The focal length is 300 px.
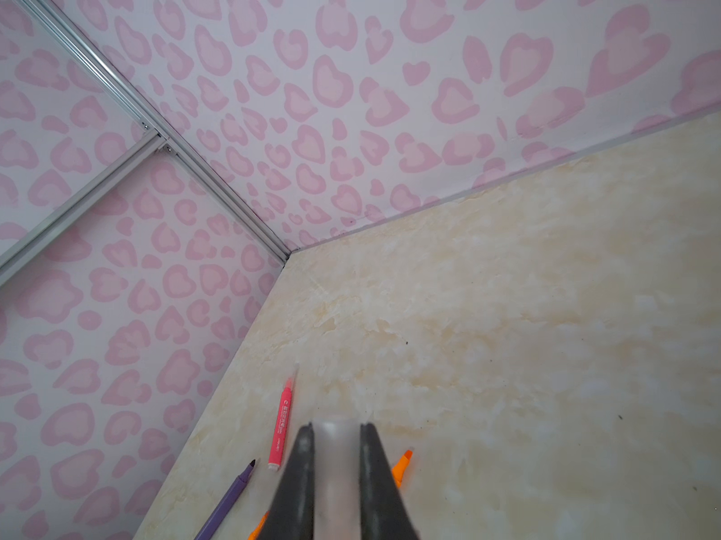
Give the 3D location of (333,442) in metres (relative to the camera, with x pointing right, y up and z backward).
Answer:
(-0.008, -0.046, -0.086)

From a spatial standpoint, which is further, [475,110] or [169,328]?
[169,328]

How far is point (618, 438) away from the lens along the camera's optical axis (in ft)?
0.751

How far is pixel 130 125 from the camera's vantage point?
615 mm

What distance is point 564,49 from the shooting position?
0.374 m

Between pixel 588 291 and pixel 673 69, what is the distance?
0.263 metres

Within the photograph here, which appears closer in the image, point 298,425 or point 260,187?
point 298,425

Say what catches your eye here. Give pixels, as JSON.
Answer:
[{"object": "clear pen cap", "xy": [336, 467]}]

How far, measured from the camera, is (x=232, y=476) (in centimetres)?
41.7

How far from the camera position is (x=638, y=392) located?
9.40 inches

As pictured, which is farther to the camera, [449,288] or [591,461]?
[449,288]

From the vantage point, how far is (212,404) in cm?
56.7

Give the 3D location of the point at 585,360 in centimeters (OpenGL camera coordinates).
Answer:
(18.5, -7.1, -27.0)

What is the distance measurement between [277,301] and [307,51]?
1.478 feet

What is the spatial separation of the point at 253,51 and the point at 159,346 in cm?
56.5

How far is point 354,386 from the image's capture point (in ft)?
1.288

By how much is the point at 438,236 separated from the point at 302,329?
0.917ft

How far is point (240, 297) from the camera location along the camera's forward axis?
29.94 inches
